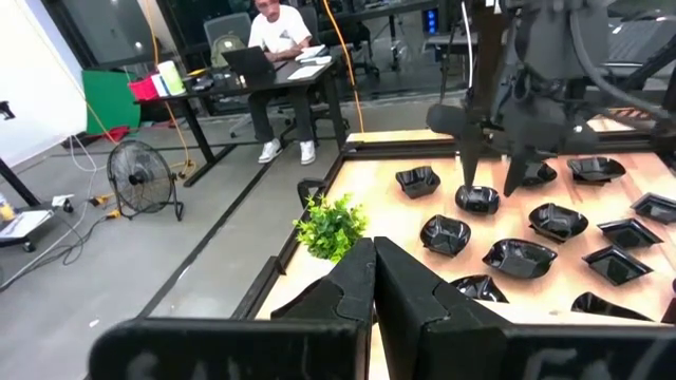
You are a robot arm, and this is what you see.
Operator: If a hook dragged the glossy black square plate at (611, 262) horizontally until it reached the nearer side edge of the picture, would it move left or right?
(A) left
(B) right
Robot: (B) right
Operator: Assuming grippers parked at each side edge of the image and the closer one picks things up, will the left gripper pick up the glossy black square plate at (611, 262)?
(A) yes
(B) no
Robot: (B) no
